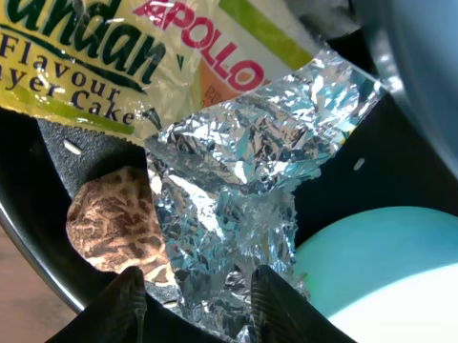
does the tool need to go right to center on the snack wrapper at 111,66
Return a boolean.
False
